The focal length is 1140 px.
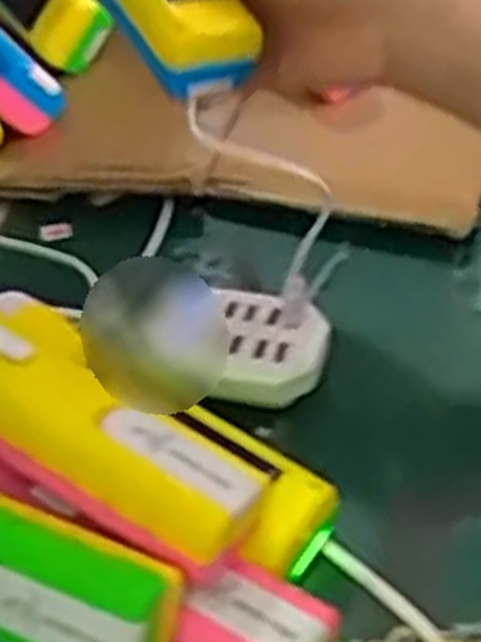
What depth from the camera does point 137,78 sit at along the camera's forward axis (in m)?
0.681

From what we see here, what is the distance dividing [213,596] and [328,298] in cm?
17.4

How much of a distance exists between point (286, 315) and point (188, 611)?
0.468 feet

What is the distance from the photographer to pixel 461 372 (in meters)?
0.487

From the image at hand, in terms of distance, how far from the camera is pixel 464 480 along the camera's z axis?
0.449 metres

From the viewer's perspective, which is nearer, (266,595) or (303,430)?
(266,595)

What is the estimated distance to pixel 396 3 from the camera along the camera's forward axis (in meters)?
0.400

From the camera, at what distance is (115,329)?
0.499 m

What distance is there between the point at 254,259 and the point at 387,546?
17.3 centimetres

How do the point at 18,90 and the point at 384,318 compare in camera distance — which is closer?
the point at 384,318

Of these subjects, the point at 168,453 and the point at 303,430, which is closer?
the point at 168,453

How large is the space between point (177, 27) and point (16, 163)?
19.7 centimetres

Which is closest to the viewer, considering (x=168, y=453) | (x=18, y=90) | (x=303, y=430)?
(x=168, y=453)

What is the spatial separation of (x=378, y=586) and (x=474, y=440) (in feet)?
0.283

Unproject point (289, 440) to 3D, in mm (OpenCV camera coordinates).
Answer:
(20, 49, 464)

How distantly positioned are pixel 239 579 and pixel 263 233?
0.697ft

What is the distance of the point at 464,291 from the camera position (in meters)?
0.515

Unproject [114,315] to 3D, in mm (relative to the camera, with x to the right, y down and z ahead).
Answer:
(-56, -3, 506)

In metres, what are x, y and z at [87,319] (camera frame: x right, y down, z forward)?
(-0.068, -0.001, 0.502)

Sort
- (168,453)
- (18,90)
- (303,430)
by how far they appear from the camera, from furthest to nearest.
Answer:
(18,90), (303,430), (168,453)

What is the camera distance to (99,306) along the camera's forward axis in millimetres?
503

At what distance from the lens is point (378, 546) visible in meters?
0.425

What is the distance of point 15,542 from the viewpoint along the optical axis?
0.363 m
